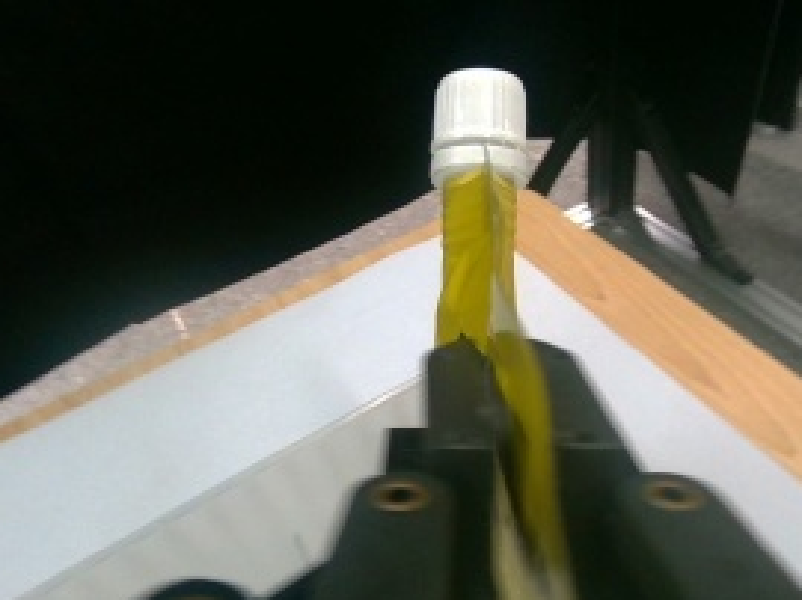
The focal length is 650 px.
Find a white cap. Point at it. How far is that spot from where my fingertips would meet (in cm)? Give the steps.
Where the fingertips would meet: pixel (489, 393), depth: about 11.2 cm
White cap: pixel (479, 99), depth: about 12.1 cm
Forward = object depth - fingertip depth = 12.1 - 11.2 = 0.9 cm
Right of the fingertips: about -0.1 cm
Down from the fingertips: about -5.5 cm
Total distance = sqrt(forward^2 + right^2 + down^2) = sqrt(0.9^2 + (-0.1)^2 + (-5.5)^2) = 5.6 cm
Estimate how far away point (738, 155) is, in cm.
122.4
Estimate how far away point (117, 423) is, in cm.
37.5
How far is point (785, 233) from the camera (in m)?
1.377
